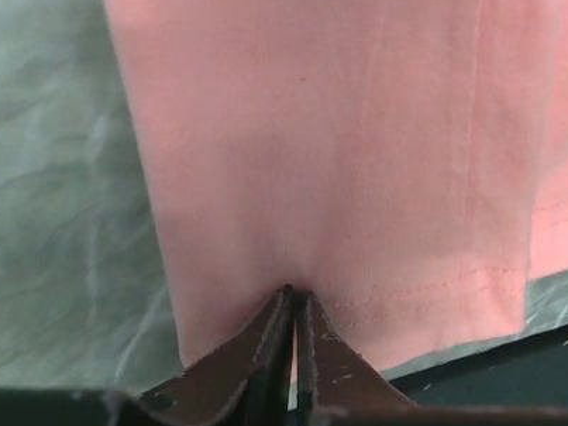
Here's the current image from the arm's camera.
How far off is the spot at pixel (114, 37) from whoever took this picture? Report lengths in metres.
0.111 metres.

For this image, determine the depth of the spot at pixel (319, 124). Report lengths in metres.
0.136 metres.

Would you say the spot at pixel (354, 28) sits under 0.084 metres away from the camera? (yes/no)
No.

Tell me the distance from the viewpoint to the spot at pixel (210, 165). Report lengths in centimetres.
13.0 centimetres.

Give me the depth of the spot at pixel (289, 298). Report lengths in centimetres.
13.4 centimetres.

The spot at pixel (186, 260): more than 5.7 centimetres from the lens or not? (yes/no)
Yes.

